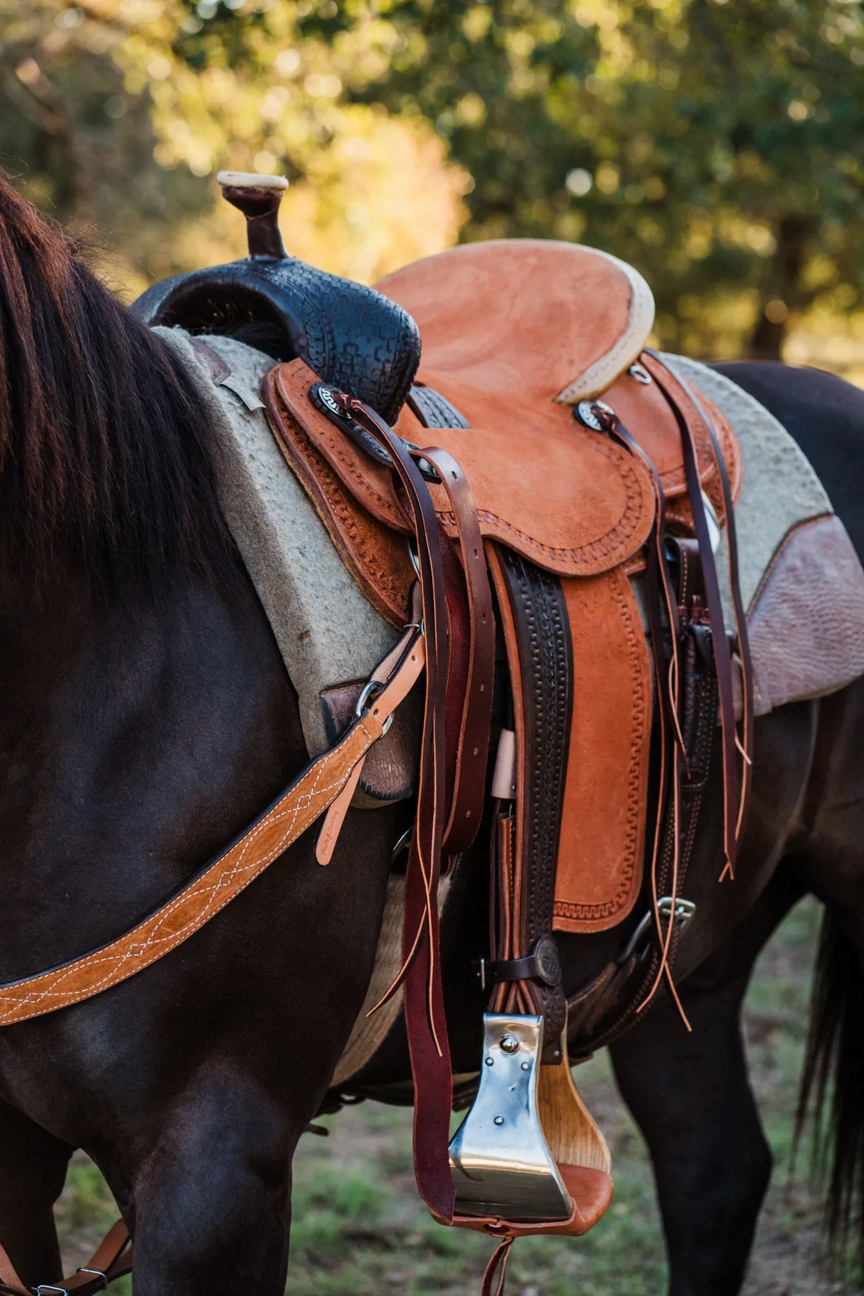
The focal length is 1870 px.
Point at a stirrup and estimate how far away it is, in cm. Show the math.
Pixel: (522, 1131)
Edge pixels: (519, 1015), (525, 1222)
Apparent span = √((525 − 519)² + (1222 − 1015)²) = 207 px
Actual span ≈ 16.0 cm
Depth = focal length × actual span / apparent span = 1870 × 16.0 / 207 = 144.5 cm
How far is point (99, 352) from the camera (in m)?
1.292
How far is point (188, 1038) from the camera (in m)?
1.289
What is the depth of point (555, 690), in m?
1.462
